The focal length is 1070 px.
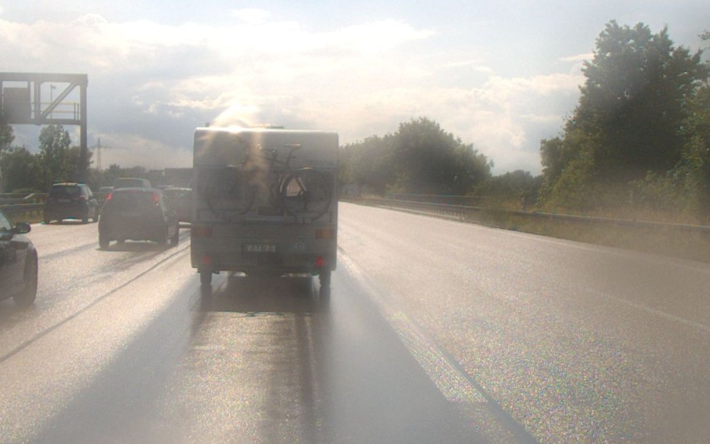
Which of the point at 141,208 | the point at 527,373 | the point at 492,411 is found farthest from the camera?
the point at 141,208

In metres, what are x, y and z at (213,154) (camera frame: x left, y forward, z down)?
(2.04, 15.44, -0.93)

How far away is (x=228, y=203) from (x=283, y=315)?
5.76ft

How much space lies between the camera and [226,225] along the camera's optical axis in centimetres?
1531

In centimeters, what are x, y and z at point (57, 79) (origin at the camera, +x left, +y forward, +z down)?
(1800, 6378, -815)

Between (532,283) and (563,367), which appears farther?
(532,283)

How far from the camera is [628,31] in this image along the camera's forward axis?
1887 inches

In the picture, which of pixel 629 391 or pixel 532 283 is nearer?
pixel 629 391

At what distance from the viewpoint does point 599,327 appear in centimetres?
1248

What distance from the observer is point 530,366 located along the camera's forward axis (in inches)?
381

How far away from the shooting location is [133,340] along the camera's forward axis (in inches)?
431

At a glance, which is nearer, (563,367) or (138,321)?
(563,367)

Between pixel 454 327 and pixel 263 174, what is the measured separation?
4264 millimetres

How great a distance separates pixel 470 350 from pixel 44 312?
213 inches

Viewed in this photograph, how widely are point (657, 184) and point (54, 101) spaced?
3846 cm

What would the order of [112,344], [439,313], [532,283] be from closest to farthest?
[112,344] → [439,313] → [532,283]

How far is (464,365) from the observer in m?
9.46

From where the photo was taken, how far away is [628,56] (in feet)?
156

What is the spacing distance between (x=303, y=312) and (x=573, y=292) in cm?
535

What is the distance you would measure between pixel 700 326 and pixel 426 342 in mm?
3519

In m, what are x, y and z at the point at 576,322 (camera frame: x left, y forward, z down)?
(-2.59, 12.78, 1.13)

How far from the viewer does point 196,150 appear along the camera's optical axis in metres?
15.4

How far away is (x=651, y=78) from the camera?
46197 mm
